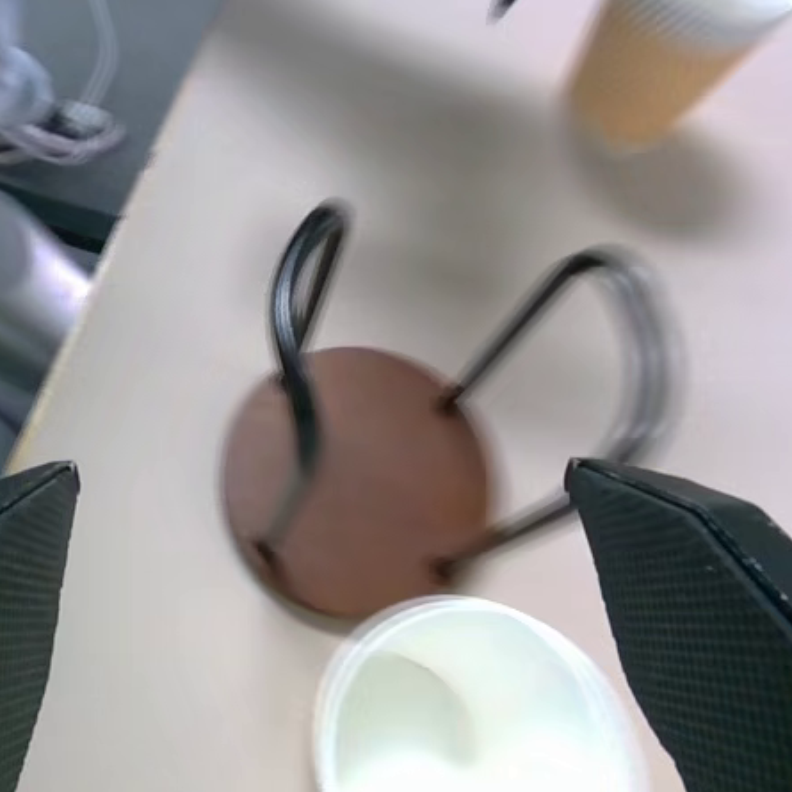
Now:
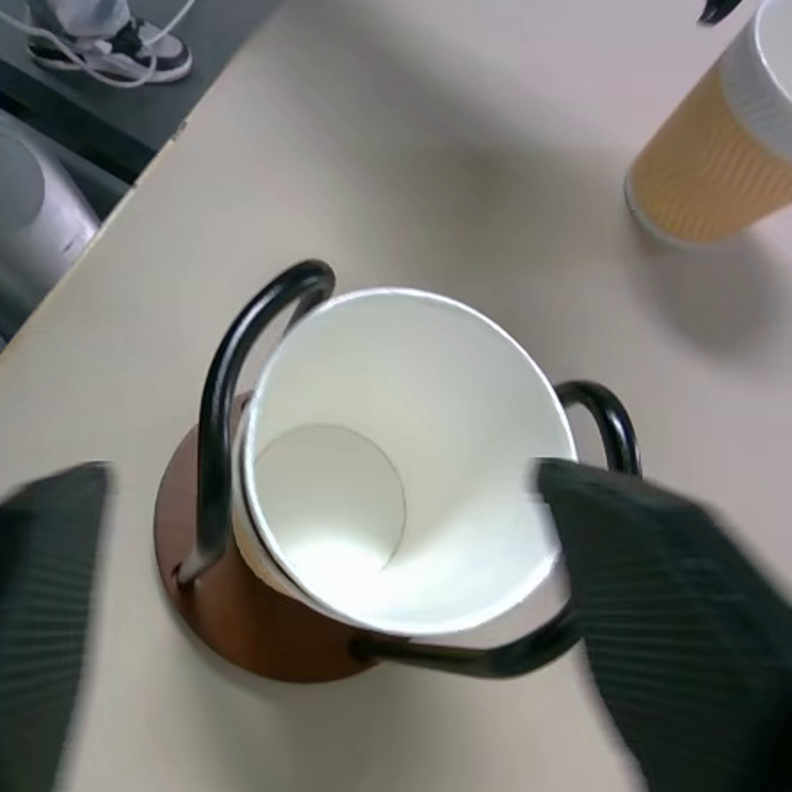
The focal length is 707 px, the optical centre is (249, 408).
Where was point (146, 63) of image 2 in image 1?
[79, 136]
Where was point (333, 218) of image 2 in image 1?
[317, 194]
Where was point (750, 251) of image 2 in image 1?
[695, 141]
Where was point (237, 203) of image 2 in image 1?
[229, 200]
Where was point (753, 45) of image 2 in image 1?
out of view
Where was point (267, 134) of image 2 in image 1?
[239, 136]
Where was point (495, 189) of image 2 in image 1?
[451, 139]
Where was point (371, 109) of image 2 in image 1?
[324, 96]
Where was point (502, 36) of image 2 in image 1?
[421, 10]
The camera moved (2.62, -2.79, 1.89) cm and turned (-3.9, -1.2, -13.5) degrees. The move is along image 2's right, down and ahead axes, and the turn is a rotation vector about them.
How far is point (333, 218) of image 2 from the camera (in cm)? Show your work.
In image 1: (317, 194)
Lens distortion: small
With the camera's turn undone = (317, 194) rotated by (3.9, 1.2, 13.5) degrees = (389, 164)
Parallax in x = 389 − 333 = 56 px
Pixels from centre = 389 − 249 = 140 px
Depth = (focal length × move right − pixels from centre × move ahead) / parallax = (707 × 2.62 − 140 × 1.89) / 56 = (1852.34 − 264.6) / 56 = 1587.74 / 56 = 28.4 cm
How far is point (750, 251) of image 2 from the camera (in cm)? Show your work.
In image 1: (695, 141)
Lens distortion: small
With the camera's turn undone = (695, 141) rotated by (3.9, 1.2, 13.5) degrees = (785, 200)
Parallax in y = 200 − 251 = -51 px
Pixels from centre = 200 − 408 = -208 px
Depth = (focal length × move down − pixels from centre × move ahead) / parallax = (707 × (-2.79) − (-208) × 1.89) / (-51) = (-1972.53 − (-393.12)) / (-51) = -1579.41 / (-51) = 31.0 cm
